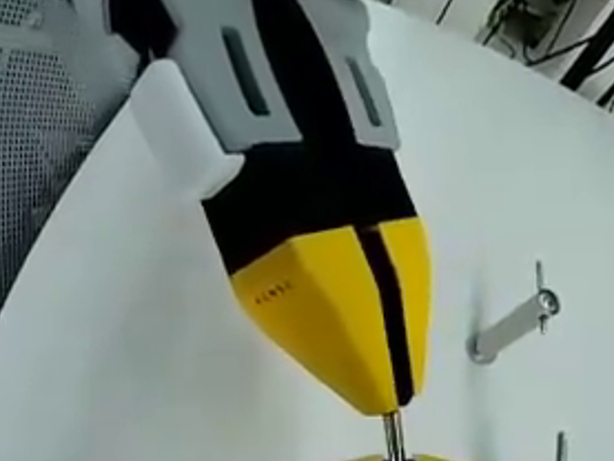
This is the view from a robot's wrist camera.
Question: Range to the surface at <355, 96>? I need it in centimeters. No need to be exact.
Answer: 13

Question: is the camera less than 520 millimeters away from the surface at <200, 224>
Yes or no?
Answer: yes

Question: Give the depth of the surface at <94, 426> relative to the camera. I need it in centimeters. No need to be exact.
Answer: 17

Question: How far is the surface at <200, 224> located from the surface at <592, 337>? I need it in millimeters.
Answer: 255

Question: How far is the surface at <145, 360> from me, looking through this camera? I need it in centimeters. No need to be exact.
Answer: 20

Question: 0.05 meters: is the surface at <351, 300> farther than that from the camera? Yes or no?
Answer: yes

